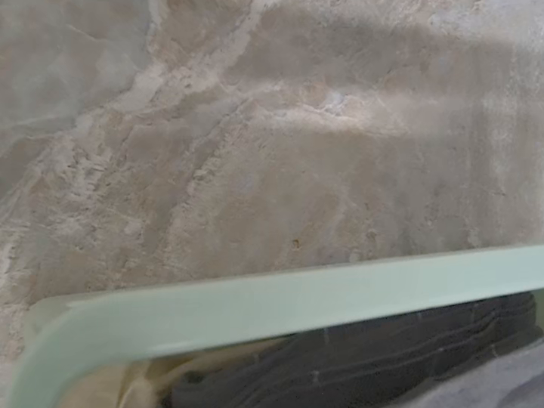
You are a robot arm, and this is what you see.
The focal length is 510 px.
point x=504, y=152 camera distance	25.2 centimeters
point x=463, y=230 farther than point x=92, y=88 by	8.6 centimeters
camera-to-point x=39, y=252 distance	14.9 centimeters
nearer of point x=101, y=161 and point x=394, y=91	point x=101, y=161
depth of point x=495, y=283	12.4 centimeters
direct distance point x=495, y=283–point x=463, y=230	12.3 centimeters
